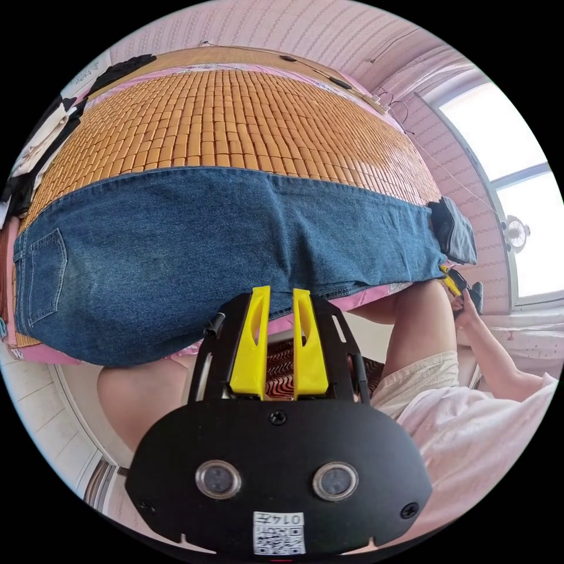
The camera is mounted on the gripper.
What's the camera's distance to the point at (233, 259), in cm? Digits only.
20.4
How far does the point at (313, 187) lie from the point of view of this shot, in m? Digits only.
0.265
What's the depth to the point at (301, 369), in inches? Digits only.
2.7
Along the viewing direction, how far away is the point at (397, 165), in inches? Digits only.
18.3
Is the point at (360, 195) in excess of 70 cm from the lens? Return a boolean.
False
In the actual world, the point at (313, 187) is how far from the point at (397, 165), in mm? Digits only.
554
